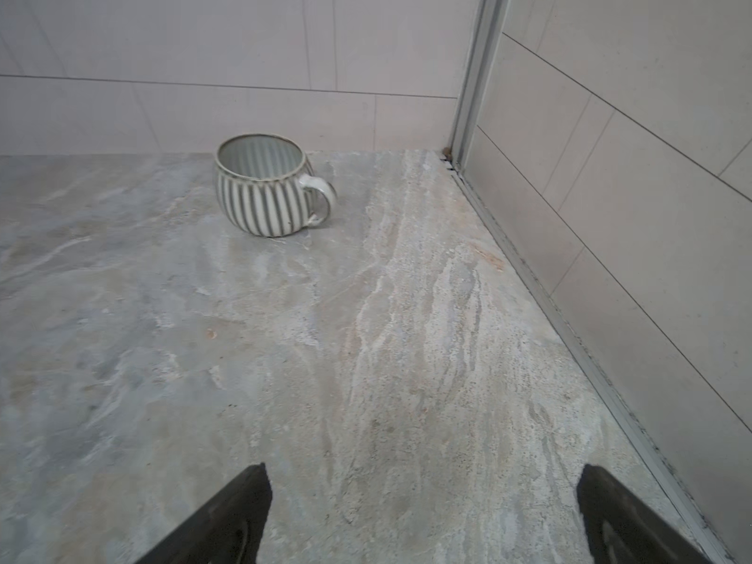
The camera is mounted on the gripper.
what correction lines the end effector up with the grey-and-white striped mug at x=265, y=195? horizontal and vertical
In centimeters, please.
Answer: Left: 15.1cm / up: 3.6cm
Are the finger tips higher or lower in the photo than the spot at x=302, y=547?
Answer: Higher
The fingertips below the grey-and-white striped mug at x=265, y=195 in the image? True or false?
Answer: True
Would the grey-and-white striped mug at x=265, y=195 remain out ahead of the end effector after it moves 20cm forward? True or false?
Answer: True
